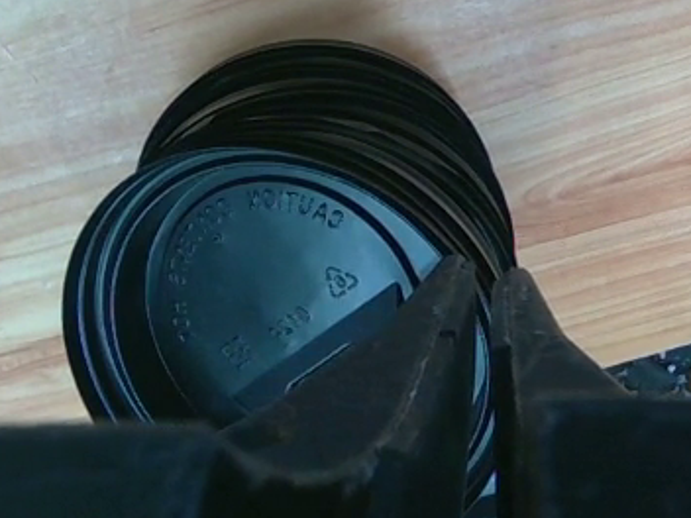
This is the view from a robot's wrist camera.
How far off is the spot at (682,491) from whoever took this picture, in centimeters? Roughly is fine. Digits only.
3
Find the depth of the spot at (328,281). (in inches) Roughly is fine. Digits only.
7
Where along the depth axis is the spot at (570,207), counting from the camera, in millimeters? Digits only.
254
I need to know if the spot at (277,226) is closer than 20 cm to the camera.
yes
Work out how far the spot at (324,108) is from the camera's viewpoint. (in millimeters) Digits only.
186
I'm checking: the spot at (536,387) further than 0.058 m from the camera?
yes
